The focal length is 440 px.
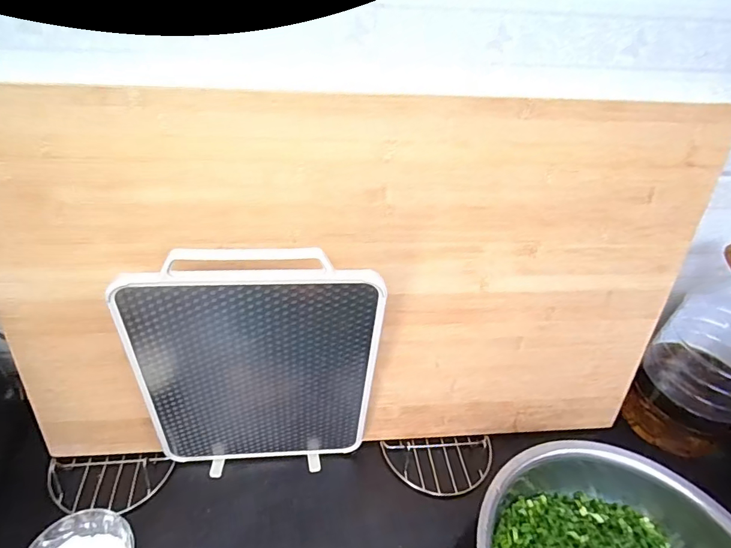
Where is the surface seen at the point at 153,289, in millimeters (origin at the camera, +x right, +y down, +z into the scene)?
(-214, 16, 426)

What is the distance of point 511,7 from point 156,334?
1.630ft

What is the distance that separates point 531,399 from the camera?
2.289 feet

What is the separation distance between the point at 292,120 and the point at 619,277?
48.0 cm

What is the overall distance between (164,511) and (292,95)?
56.4cm

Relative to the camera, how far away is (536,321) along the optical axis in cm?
62.6

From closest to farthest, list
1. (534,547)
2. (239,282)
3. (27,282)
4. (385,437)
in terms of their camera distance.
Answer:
(239,282) < (27,282) < (534,547) < (385,437)

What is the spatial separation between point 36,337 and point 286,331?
0.32 m

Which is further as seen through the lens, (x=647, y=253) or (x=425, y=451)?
(x=425, y=451)

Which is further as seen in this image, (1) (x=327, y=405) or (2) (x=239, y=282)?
(1) (x=327, y=405)

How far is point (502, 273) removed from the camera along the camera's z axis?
577 millimetres

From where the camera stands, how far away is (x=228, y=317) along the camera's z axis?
18.22 inches

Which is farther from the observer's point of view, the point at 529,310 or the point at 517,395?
the point at 517,395

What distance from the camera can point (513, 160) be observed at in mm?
505

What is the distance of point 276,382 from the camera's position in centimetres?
54.4

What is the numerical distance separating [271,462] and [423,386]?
0.26m

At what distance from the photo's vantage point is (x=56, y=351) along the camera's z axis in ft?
1.75

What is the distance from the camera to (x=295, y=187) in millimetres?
479

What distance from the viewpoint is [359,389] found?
57.8cm

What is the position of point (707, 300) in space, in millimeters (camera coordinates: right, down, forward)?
(523, 41, 708)

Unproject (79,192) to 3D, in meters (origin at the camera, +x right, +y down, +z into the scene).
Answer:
(-0.306, -0.087, 0.446)

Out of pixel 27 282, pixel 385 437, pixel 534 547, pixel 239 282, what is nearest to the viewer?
pixel 239 282

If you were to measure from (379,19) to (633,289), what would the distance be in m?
0.49
